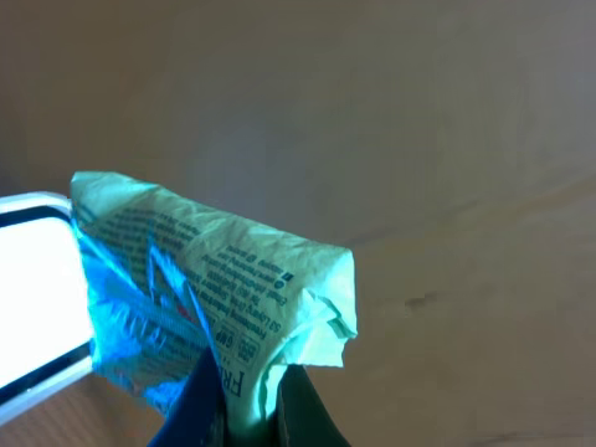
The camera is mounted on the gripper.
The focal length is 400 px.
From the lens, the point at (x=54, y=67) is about 9.0 in away.
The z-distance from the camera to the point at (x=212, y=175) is 8.9 in.
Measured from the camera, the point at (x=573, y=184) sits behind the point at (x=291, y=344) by 4.7 in.
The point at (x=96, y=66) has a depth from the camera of 8.8 in.
